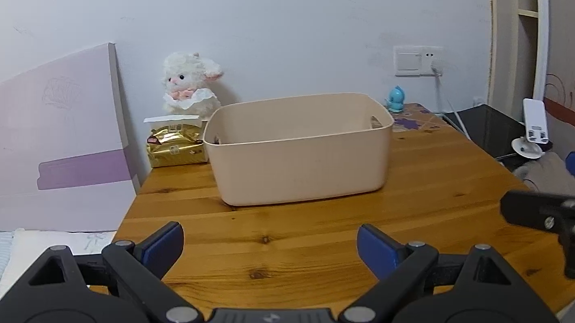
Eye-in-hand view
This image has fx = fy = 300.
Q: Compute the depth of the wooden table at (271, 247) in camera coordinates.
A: 39.9 centimeters
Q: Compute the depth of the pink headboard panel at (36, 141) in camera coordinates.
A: 74.0 centimeters
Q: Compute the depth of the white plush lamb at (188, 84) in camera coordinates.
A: 69.6 centimeters
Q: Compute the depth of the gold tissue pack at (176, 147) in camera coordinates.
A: 63.2 centimeters
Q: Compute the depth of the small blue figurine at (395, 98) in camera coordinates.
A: 78.1 centimeters
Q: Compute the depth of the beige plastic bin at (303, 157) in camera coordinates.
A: 42.8 centimeters
